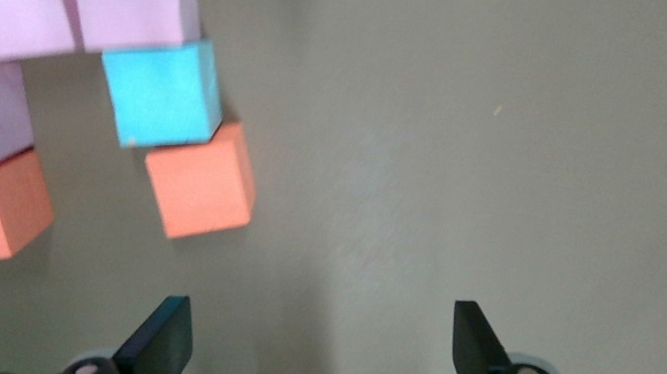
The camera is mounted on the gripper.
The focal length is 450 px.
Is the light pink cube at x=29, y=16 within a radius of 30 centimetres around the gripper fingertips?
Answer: Yep
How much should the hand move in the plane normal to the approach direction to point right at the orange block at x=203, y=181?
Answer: Left 9.3 centimetres; up 3.1 centimetres
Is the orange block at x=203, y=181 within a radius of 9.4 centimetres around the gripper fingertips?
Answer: Nope
